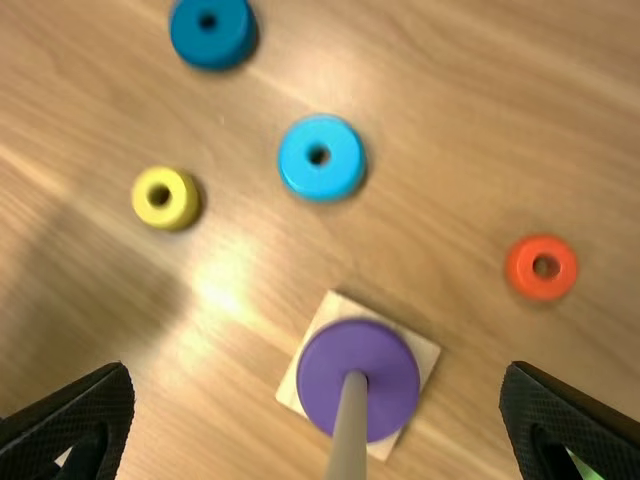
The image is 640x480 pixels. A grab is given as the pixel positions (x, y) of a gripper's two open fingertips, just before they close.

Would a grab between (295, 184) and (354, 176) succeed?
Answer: No

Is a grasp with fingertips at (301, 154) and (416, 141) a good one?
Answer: No

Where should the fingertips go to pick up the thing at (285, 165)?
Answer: [[270, 183], [376, 143]]

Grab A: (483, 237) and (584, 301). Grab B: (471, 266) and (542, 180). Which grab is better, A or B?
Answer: A

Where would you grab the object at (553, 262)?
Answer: [[531, 220], [536, 315]]

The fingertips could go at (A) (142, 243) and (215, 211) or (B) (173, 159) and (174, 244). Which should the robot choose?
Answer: B

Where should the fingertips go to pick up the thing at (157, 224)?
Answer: [[156, 241], [187, 159]]

